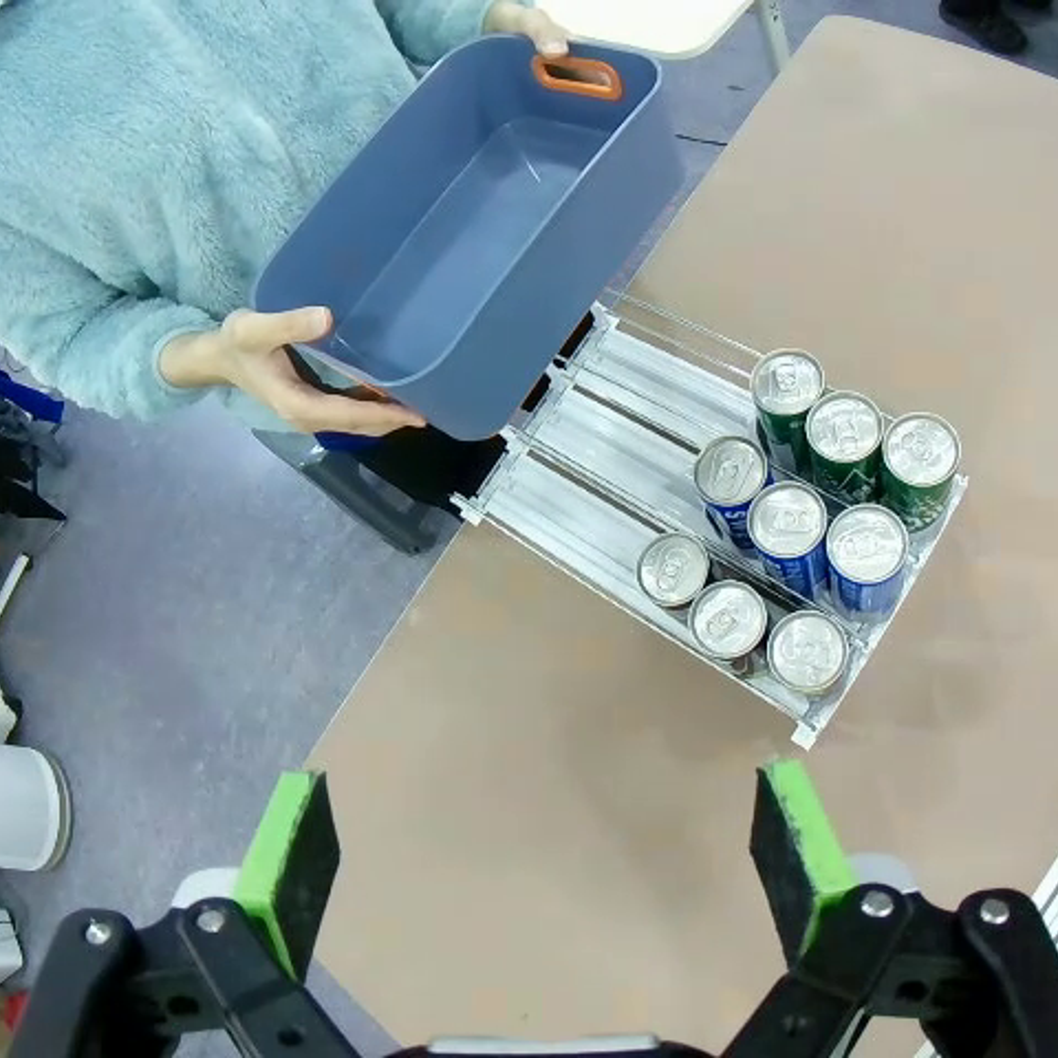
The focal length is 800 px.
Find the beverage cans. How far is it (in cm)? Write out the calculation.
Location: (787, 527)
Edges: (751, 538), (822, 540)
Span in pixels = sqrt((822 - 751)^2 + (540 - 538)^2) = 71 px
True span ≈ 4.6 cm
Distance = focal length * true span / span in pixels = 800 * 4.6 / 71 = 51.8 cm
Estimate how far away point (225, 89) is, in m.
0.494
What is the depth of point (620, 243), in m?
0.488
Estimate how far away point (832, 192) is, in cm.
69.9
